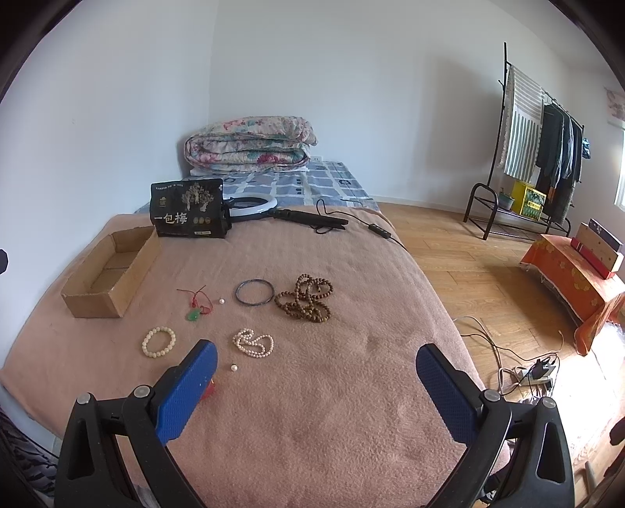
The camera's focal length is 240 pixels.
i need the depth for the pink blanket at pixel column 332, row 391
a: 0.619 m
b: 0.277 m
c: 0.414 m

b

From this vantage point, how far off is pixel column 306, row 432?
a: 0.230 m
b: 0.132 m

a

What's the distance from my viewpoint to pixel column 363, row 294?
a: 0.143 m
b: 0.249 m
c: 0.435 m

c

How far away from the viewer does pixel column 136, row 199 sit?
a: 0.466 m
b: 0.806 m
c: 1.395 m

b

How far is pixel column 429, row 84 to the pink blanket at pixel column 332, row 391?
a: 0.502 m
b: 2.108 m
c: 0.810 m
d: 1.306 m

b

Along the viewing direction, how far away is pixel column 429, row 84?
a: 0.697 m
b: 1.293 m

b

camera to pixel column 412, row 374 distance pls
a: 0.295 m
b: 0.610 m

a

pixel column 441, row 455 or pixel column 219, row 272 nearer to camera
a: pixel column 441, row 455
b: pixel column 219, row 272

a

